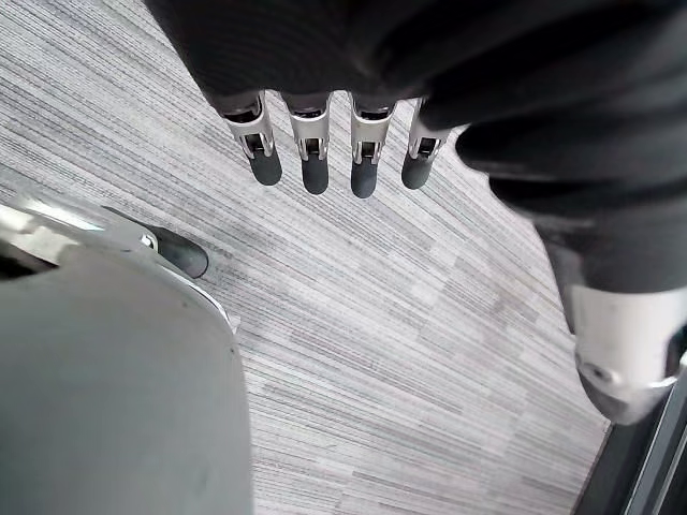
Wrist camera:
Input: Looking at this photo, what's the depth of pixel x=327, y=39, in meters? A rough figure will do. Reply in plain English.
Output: Seen from the camera, pixel x=327, y=39 lies at a depth of 0.07 m.
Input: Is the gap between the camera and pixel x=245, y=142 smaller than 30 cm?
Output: yes
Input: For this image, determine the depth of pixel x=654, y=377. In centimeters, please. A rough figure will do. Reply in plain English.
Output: The camera sees pixel x=654, y=377 at a depth of 9 cm.
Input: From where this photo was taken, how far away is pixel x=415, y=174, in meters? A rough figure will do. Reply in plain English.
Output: The camera is separated from pixel x=415, y=174 by 0.16 m.
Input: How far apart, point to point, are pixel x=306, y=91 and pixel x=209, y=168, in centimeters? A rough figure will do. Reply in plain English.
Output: The distance from pixel x=306, y=91 to pixel x=209, y=168 is 54 cm.
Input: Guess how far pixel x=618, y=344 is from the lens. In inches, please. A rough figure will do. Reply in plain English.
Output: Looking through the camera, pixel x=618, y=344 is about 4 in away.
